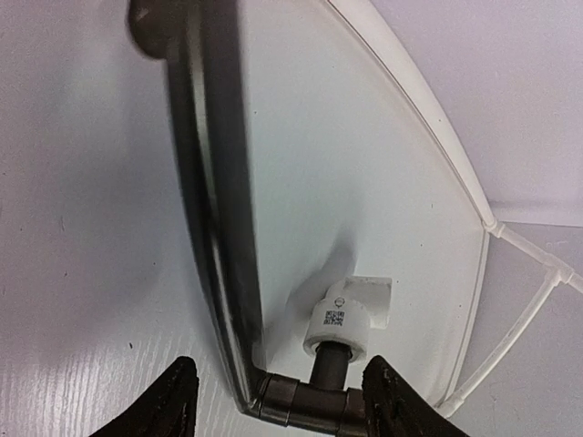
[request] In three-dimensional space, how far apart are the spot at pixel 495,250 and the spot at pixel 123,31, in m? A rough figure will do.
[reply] about 0.83 m
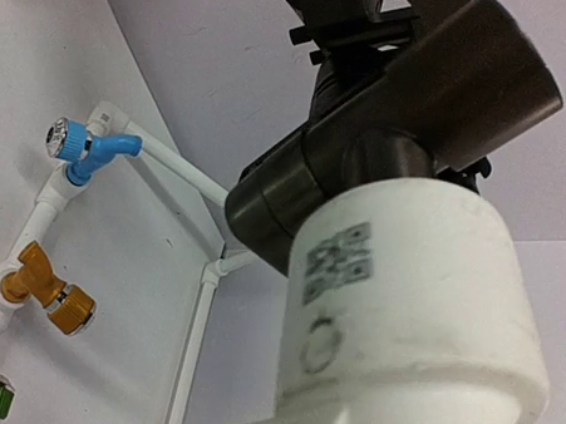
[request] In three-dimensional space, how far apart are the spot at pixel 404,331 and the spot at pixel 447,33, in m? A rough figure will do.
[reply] about 0.06 m
